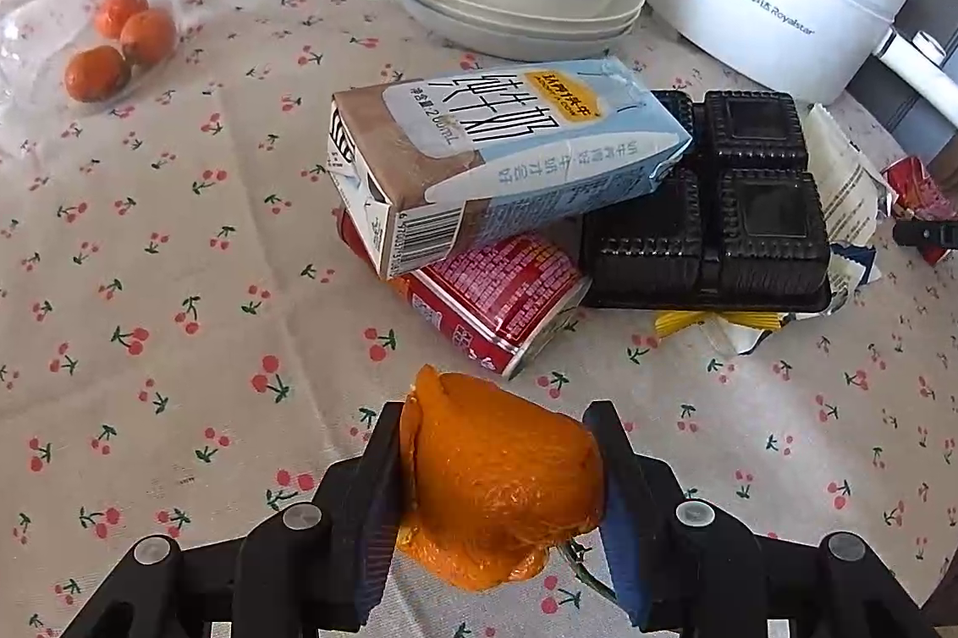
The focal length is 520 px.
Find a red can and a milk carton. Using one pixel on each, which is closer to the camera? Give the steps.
Red can: at (501, 298), depth ~ 16.4 cm
Milk carton: at (501, 154), depth ~ 13.8 cm
Compare the depths: 13.8 < 16.4
Closer to the camera: milk carton
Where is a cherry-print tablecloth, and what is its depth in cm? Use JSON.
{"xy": [95, 306], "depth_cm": 17.0}
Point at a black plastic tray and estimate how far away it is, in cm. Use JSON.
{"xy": [721, 213], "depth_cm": 19.3}
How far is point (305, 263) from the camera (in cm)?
20.4
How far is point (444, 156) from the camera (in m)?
0.131
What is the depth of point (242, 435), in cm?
16.2
